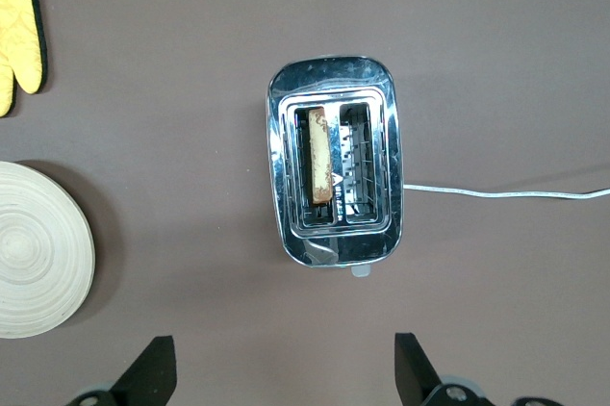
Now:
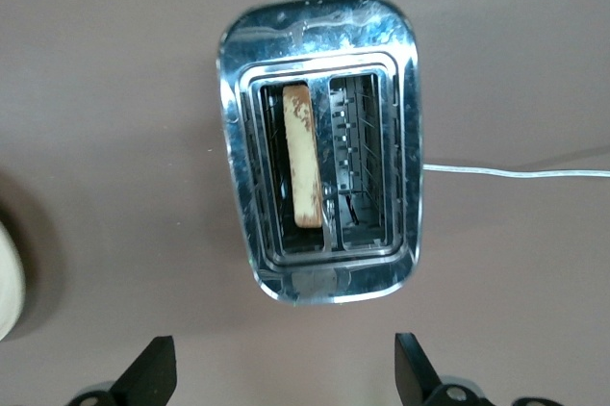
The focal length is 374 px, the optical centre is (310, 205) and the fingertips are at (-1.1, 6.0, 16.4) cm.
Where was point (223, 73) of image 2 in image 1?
[270, 100]
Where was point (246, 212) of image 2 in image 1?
[280, 193]
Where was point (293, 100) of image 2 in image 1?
[316, 114]
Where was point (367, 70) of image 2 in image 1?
[363, 101]
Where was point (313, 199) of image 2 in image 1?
[326, 175]
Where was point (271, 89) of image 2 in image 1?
[301, 113]
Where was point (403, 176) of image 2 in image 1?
[388, 171]
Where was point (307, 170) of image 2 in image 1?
[323, 155]
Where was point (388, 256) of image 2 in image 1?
[379, 229]
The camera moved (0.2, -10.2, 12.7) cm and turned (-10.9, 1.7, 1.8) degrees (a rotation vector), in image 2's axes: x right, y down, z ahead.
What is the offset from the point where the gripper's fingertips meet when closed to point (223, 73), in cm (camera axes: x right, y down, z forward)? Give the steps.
Same point in image 1: (270, 100)
Lens distortion: small
Without the rotation = (270, 100) rotated by (10.9, -1.7, -1.8) degrees = (250, 19)
Disparity in y = 19 - 73 = -54 px
Pixels from centre = 19 - 205 = -186 px
Depth = (focal length * move down - pixels from centre * move ahead) / disparity = (374 * (-10.2) - (-186) * 12.7) / (-54) = (-3814.8 - (-2362.2)) / (-54) = -1452.6 / (-54) = 26.9 cm
Right of the camera = (x - centre x) * depth / focal length = (223 - 310) * 26.9 / 374 = -6.3 cm
Down from the camera = (y - centre y) * depth / focal length = (73 - 205) * 26.9 / 374 = -9.5 cm
Offset = (right, down, depth) - fingertips = (-6.3, -9.5, 26.9) - (-1.1, 6.0, 16.4) = (-5.2, -15.5, 10.5) cm
Would the fingertips close on that exact spot? no
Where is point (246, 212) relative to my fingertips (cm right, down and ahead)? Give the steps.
Same point in image 1: (280, 193)
Lens distortion: small
Without the rotation = (280, 193) rotated by (10.9, -1.7, -1.8) degrees = (266, 121)
Disparity in y = 121 - 212 = -91 px
Pixels from centre = 121 - 205 = -84 px
Depth = (focal length * move down - pixels from centre * move ahead) / disparity = (374 * (-10.2) - (-84) * 12.7) / (-91) = (-3814.8 - (-1066.8)) / (-91) = -2748 / (-91) = 30.2 cm
Right of the camera = (x - centre x) * depth / focal length = (246 - 310) * 30.2 / 374 = -5.2 cm
Down from the camera = (y - centre y) * depth / focal length = (212 - 205) * 30.2 / 374 = 0.6 cm
Offset = (right, down, depth) - fingertips = (-5.2, 0.6, 30.2) - (-1.1, 6.0, 16.4) = (-4.1, -5.4, 13.8) cm
Would the fingertips close on that exact spot? no
